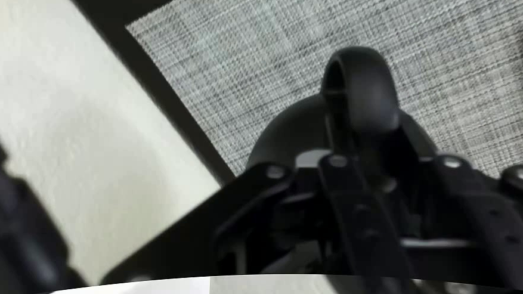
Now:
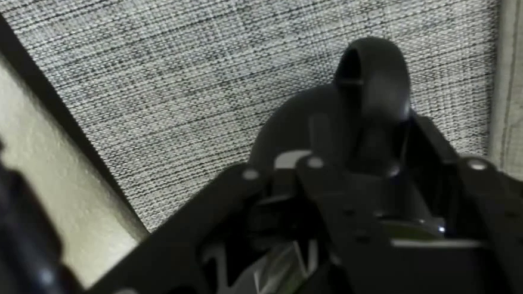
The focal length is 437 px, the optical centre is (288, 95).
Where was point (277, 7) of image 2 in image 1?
hidden
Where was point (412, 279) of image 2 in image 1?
on the gripper
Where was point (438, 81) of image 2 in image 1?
[496, 140]
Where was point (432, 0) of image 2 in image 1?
[480, 89]
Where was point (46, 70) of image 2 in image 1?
[230, 162]
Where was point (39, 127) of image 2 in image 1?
hidden
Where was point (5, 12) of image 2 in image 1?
[207, 130]
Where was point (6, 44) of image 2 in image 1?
[206, 149]
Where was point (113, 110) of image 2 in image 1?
hidden
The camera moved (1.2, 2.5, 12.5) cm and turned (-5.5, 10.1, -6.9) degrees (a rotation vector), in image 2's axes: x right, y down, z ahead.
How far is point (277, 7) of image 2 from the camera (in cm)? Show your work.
In image 1: hidden, so can't triangulate
Depth ≈ 22.5 cm
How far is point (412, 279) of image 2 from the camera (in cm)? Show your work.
In image 1: it moves with the camera, so can't triangulate
Depth ≈ 7.5 cm
